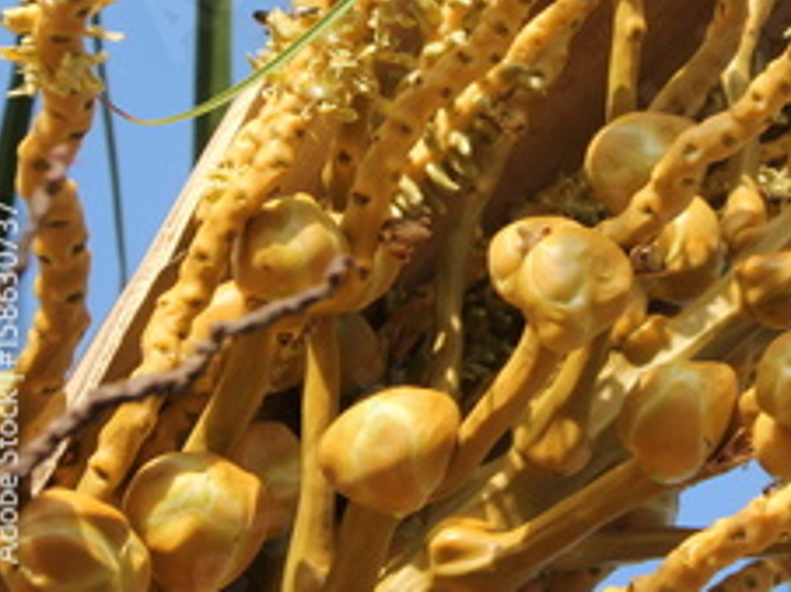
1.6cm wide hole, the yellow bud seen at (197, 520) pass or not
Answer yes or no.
no
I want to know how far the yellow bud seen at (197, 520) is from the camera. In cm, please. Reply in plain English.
It's about 77.4cm away.
